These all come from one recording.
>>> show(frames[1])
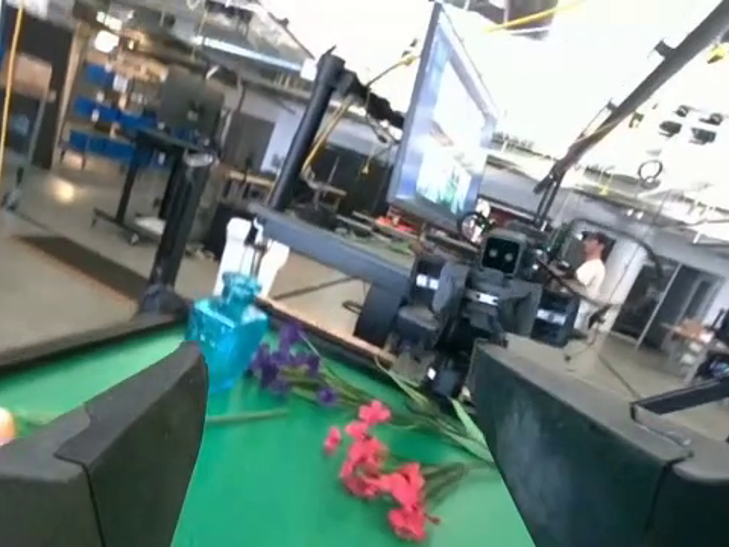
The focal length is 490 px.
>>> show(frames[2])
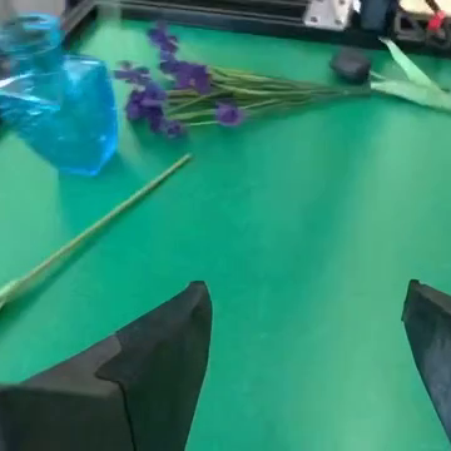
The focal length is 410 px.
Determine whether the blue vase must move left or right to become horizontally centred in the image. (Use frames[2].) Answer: right
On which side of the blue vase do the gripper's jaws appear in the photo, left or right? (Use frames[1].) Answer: right
